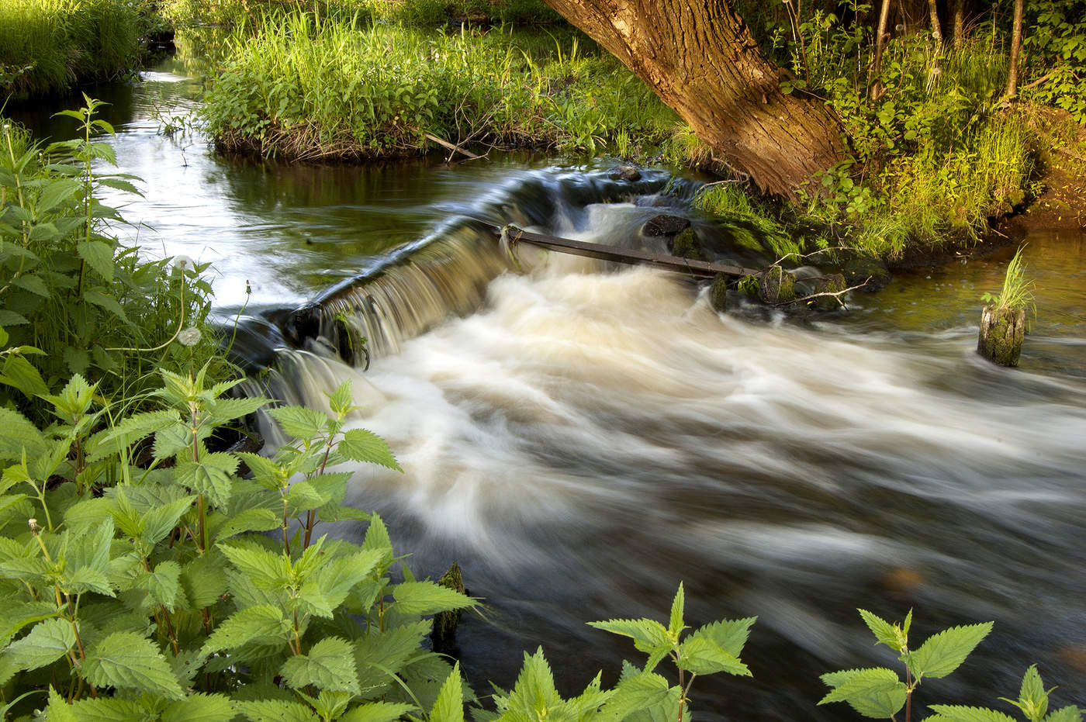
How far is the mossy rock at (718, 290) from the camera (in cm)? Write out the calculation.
Edge pixels: (719, 274), (717, 311)
Physical size ≈ 28.1 cm
Size in pixels = √((719 − 717)² + (311 − 274)²) = 37 px
Focal length ≈ 840 px
Distance from the camera = focal length × physical size ÷ size in pixels = 840 × 28.1 ÷ 37 = 637.9 cm
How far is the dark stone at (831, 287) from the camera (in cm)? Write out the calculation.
Edge pixels: (829, 273), (829, 311)
Physical size ≈ 29.0 cm
Size in pixels = 311 − 273 = 38 px
Distance from the camera = focal length × physical size ÷ size in pixels = 840 × 29.0 ÷ 38 = 641.1 cm
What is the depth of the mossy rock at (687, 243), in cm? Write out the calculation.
Edge pixels: (671, 238), (706, 258)
Physical size ≈ 34.4 cm
Size in pixels = √((706 − 671)² + (258 − 238)²) = 40 px
Distance from the camera = focal length × physical size ÷ size in pixels = 840 × 34.4 ÷ 40 = 722.4 cm
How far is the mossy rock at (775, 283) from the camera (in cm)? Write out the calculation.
Edge pixels: (777, 266), (777, 304)
Physical size ≈ 29.1 cm
Size in pixels = 304 − 266 = 38 px
Distance from the camera = focal length × physical size ÷ size in pixels = 840 × 29.1 ÷ 38 = 643.3 cm
